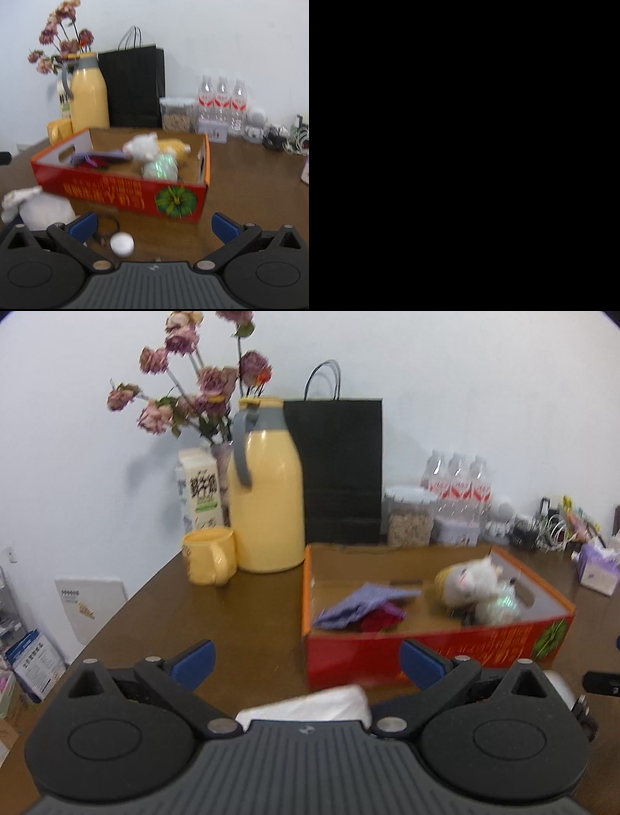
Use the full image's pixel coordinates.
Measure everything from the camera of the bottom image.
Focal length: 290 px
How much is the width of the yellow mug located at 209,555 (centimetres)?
Approximately 9.0 centimetres.
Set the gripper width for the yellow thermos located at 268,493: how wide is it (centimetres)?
About 13.3 centimetres.
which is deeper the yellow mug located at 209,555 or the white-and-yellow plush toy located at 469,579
The yellow mug, by depth.
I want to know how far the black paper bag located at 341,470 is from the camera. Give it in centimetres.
I'd estimate 58.0 centimetres.
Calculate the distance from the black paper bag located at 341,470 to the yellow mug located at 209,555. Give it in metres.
approx 0.322 metres
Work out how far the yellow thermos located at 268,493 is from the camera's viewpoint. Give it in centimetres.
Approximately 46.7 centimetres.
